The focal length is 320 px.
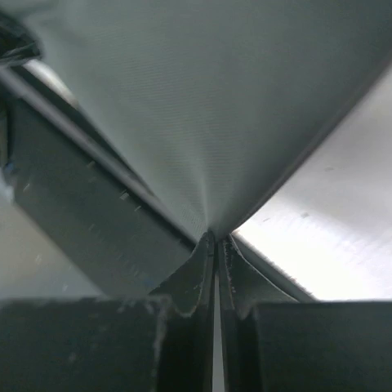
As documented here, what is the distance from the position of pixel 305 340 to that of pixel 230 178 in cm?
14.9

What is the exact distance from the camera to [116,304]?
0.112 feet

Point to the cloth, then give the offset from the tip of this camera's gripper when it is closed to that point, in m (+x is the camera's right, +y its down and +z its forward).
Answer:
(203, 107), offset (-0.005, -0.068, 0.026)

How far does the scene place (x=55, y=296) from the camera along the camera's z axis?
1.254 feet

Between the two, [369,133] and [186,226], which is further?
[186,226]

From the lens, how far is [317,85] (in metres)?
0.137

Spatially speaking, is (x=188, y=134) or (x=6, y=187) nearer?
(x=188, y=134)

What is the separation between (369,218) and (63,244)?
0.280m

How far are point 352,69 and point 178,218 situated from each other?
5.56 inches

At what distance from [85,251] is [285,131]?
230 millimetres

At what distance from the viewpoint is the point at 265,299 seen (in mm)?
73

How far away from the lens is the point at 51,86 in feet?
0.809

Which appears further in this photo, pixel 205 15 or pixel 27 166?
pixel 27 166

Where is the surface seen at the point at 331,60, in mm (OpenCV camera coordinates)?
(57, -57, 129)

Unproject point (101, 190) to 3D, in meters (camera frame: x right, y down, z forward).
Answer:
(-0.075, -0.004, 0.260)

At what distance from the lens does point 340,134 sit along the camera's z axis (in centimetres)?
14.2

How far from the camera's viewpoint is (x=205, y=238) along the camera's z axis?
132 mm

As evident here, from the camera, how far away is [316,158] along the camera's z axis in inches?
6.00
